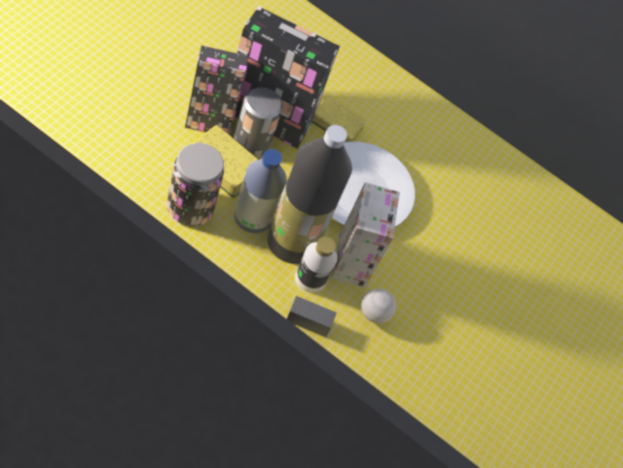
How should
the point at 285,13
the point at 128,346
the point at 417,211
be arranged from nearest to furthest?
1. the point at 128,346
2. the point at 417,211
3. the point at 285,13

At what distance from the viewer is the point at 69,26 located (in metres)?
1.88

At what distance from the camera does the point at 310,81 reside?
1706 mm

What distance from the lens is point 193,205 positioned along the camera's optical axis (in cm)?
166.0

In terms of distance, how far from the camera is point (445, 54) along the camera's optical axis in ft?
10.08

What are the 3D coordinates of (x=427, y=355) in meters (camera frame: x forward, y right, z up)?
(1.695, 0.192, -0.200)

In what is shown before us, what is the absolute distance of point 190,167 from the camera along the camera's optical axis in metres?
1.62

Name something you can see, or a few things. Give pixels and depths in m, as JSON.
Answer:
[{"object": "jar", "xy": [195, 184], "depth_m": 1.617}, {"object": "bottle", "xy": [311, 195], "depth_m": 1.556}]

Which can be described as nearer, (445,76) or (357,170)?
(357,170)

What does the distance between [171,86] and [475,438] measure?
818mm

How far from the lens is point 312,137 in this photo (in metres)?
1.88

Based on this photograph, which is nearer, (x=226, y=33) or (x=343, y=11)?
(x=226, y=33)

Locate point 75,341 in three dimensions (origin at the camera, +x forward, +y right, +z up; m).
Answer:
(1.341, -0.308, -0.140)

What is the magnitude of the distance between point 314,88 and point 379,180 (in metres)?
0.23

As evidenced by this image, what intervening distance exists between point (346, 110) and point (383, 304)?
415 millimetres

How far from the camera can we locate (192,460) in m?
1.37

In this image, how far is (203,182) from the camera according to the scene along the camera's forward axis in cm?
161.3

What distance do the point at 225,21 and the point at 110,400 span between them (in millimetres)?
858
